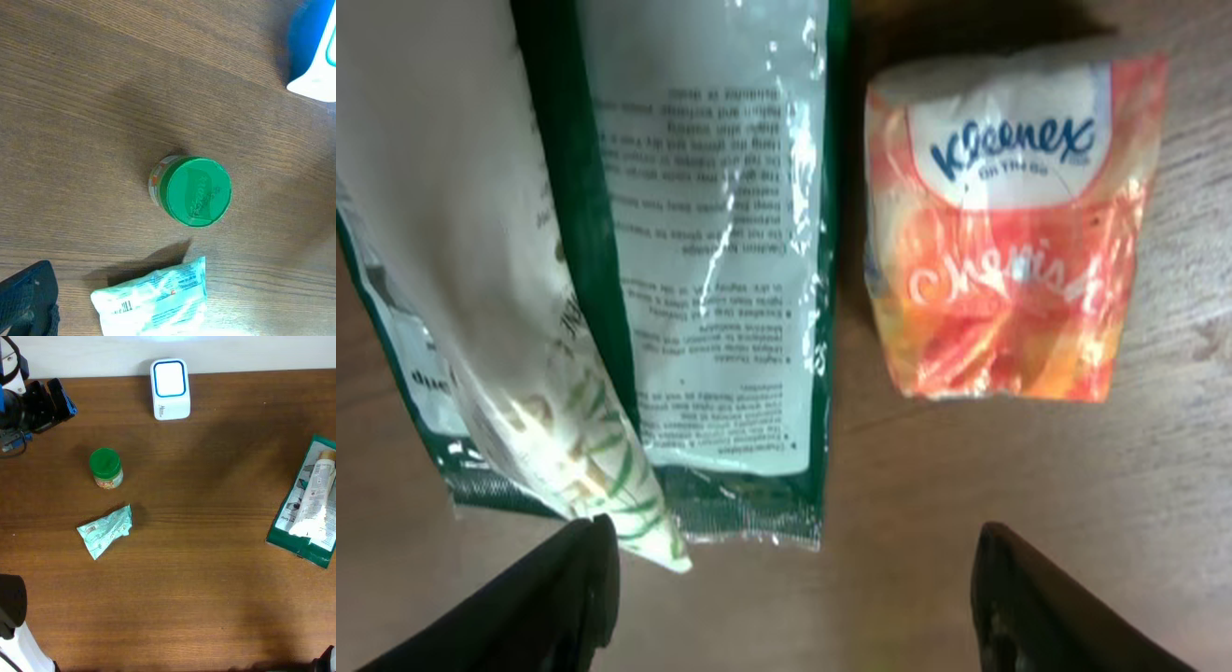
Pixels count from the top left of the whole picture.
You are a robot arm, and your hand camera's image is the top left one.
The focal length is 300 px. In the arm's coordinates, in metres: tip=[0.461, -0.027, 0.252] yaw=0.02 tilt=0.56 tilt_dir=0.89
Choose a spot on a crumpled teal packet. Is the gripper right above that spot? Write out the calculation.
Crumpled teal packet: pixel (153, 296)
Going straight down, the gripper lands at: (119, 191)
Error right in the image: about 0.032 m
Error up in the image: about -0.114 m
Image right, in the arm's axes = (cos(yaw), sin(yaw)) = (cos(0.02), sin(0.02)) = (1.000, 0.020)
Image up, in the arm's axes = (-sin(yaw), cos(yaw)) = (-0.020, 1.000)
Move = error right * image right + error up * image up = 0.032 * (1.000, 0.020) + (-0.114) * (-0.020, 1.000) = (0.034, -0.113) m
New position = tip + move = (0.461, -0.027) + (0.034, -0.113) = (0.495, -0.140) m
Distance to move = sqrt(0.034^2 + (-0.113)^2) = 0.118 m
Lined up (within 0.02 m)? 0.118 >= 0.02, so no
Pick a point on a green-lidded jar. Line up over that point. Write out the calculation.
Green-lidded jar: pixel (195, 190)
Going straight down, the gripper lands at: (119, 191)
Error right in the image: about 0.059 m
Error up in the image: about 0.007 m
Image right, in the arm's axes = (cos(yaw), sin(yaw)) = (cos(0.02), sin(0.02)) = (1.000, 0.020)
Image up, in the arm's axes = (-sin(yaw), cos(yaw)) = (-0.020, 1.000)
Move = error right * image right + error up * image up = 0.059 * (1.000, 0.020) + 0.007 * (-0.020, 1.000) = (0.059, 0.008) m
New position = tip + move = (0.461, -0.027) + (0.059, 0.008) = (0.520, -0.019) m
Distance to move = sqrt(0.059^2 + 0.008^2) = 0.060 m
Lined up before the move (within 0.02 m)? 0.060 >= 0.02, so no
